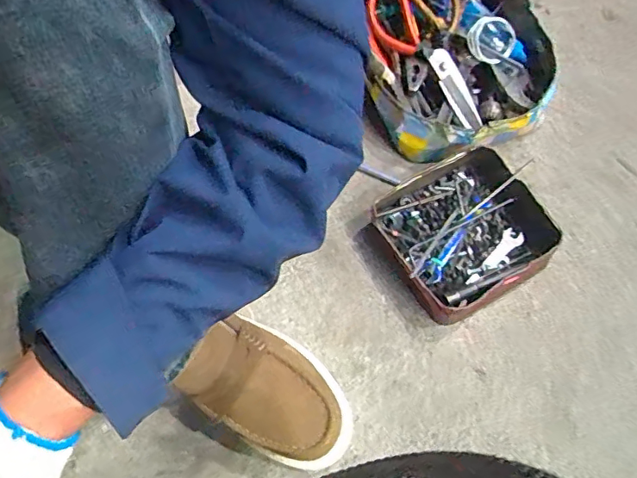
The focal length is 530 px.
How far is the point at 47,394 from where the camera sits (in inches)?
10.00

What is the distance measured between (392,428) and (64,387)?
0.354 m

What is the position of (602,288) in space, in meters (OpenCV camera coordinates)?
(0.299, 0.053, 0.559)

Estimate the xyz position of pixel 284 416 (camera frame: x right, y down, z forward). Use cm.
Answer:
(-3.2, 16.4, 48.2)

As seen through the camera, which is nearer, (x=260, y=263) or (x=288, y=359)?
(x=260, y=263)

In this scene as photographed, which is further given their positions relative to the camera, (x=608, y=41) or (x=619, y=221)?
(x=608, y=41)

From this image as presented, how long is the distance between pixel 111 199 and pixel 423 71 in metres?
0.494

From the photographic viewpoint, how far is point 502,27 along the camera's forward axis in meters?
0.660

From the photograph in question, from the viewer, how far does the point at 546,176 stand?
24.64 inches

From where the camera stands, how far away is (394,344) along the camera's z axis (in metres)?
0.563

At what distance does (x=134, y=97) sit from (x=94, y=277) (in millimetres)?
108

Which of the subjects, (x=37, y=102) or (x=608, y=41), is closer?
(x=37, y=102)

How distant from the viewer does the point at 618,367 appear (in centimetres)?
51.9

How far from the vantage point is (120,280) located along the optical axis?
27.3cm

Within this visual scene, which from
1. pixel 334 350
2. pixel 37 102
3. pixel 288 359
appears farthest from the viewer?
pixel 334 350

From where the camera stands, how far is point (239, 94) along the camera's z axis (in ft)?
0.902

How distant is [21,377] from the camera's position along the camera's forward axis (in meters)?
0.256

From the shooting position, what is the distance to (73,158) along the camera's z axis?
0.219 meters

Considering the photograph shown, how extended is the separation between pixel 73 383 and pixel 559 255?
0.503m

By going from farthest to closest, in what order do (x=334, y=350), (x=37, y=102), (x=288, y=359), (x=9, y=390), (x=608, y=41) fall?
(x=608, y=41) → (x=334, y=350) → (x=288, y=359) → (x=9, y=390) → (x=37, y=102)

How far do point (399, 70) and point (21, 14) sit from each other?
0.564 m

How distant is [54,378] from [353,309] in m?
0.368

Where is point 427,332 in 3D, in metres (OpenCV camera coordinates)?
(0.116, 0.101, 0.564)
